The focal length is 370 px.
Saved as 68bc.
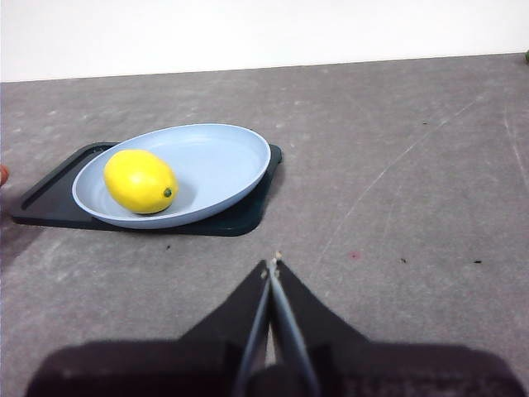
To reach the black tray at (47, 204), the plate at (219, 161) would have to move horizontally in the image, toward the left.
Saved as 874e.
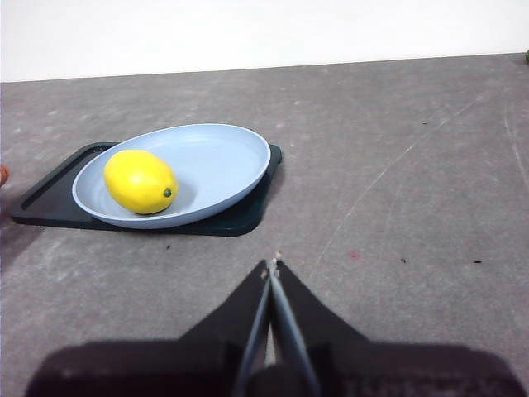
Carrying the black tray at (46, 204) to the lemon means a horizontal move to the right in the frame.
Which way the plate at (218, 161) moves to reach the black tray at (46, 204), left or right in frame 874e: left.
